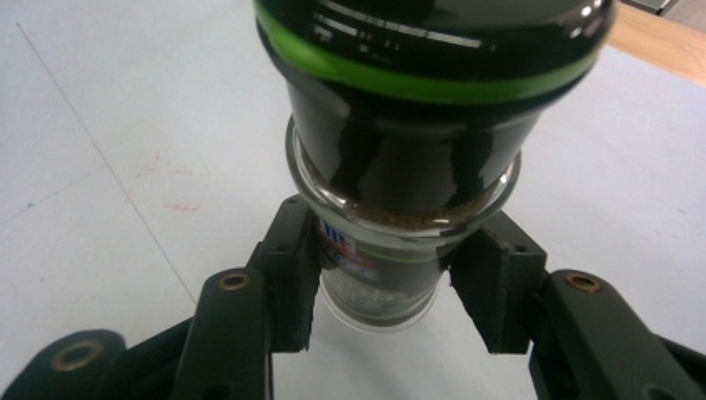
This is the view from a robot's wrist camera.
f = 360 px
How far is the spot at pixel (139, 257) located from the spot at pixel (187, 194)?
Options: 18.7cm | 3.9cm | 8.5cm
3.9cm
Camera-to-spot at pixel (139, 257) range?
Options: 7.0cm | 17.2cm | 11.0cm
17.2cm
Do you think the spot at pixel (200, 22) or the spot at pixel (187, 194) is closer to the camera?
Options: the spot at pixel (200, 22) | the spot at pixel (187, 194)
the spot at pixel (187, 194)
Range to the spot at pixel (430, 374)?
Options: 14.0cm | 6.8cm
14.0cm
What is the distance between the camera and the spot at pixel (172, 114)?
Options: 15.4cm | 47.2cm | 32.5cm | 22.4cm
22.4cm
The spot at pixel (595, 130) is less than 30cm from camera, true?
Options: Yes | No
Yes
